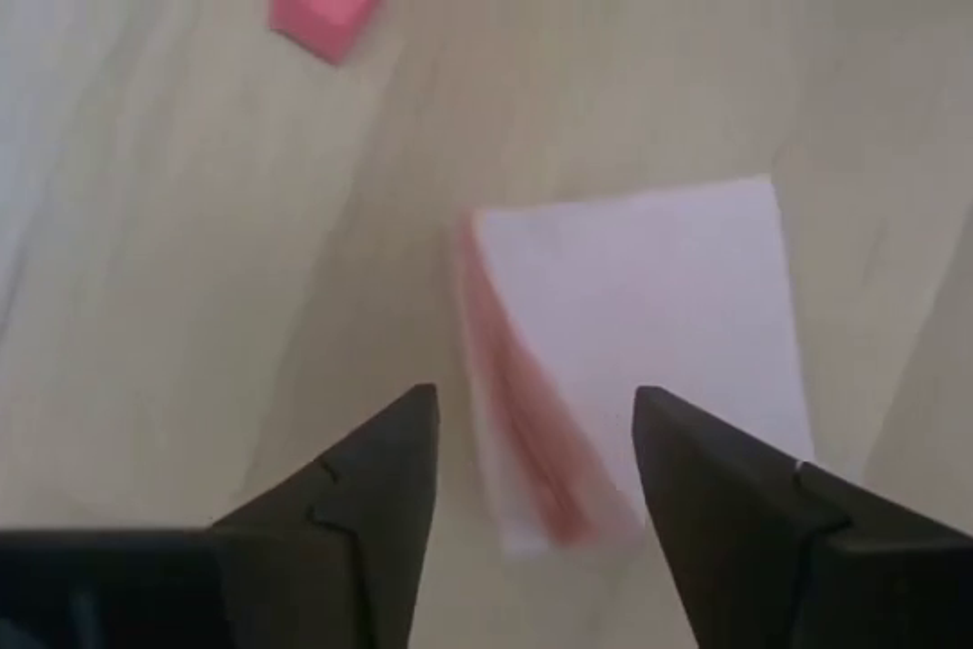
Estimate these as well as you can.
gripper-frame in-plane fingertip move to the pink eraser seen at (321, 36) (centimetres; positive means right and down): -4.4, -7.0
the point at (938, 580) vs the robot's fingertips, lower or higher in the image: lower
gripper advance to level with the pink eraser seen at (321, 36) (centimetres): 4.9
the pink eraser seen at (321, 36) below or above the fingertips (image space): above
